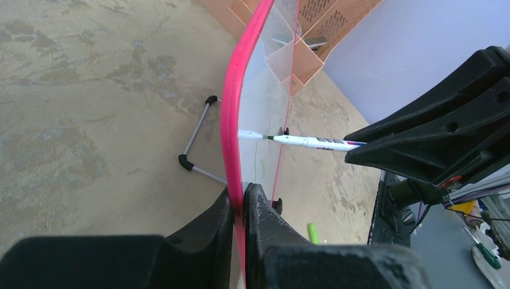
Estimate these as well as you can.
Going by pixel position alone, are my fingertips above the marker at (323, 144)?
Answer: no
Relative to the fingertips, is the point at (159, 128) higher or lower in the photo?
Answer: higher
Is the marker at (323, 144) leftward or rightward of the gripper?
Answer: right
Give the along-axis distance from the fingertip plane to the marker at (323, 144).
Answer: 7.1 centimeters
